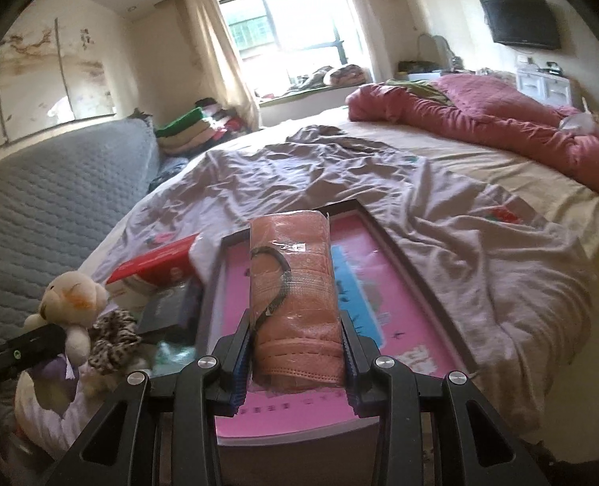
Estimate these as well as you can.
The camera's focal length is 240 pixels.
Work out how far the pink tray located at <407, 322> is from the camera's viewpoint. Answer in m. around 0.207 m
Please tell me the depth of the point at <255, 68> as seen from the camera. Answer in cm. around 282.4 cm
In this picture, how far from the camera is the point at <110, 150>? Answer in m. around 0.989 m
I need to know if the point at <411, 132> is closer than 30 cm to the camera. no
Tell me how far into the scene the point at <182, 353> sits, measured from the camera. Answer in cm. around 20.1 cm
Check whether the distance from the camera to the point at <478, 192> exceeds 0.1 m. yes
